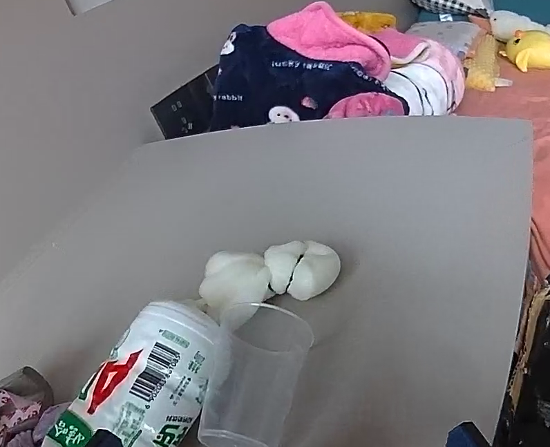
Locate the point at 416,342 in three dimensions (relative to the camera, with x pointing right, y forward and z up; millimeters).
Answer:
(64, 178, -52)

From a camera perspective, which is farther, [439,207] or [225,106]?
[225,106]

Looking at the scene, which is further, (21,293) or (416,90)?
(416,90)

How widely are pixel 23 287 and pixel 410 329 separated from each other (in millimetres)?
364

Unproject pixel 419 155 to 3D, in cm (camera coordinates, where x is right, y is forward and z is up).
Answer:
(10.7, 30.6, 5.4)

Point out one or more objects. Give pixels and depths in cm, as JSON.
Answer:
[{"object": "white plush toy", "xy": [269, 273], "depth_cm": 21.8}]

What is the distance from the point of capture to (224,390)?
17.0 cm

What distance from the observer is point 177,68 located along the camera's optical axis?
24.92 inches

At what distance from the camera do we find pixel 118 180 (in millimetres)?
495

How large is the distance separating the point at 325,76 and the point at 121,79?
0.278 metres

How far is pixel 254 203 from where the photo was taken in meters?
0.325

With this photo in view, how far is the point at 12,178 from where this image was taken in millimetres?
430

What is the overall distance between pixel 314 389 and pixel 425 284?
0.078m

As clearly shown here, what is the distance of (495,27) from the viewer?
4.226 ft

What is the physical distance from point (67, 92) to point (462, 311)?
510 mm

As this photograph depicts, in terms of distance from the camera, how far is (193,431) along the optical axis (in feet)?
0.575

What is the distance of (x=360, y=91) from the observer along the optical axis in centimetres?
53.2
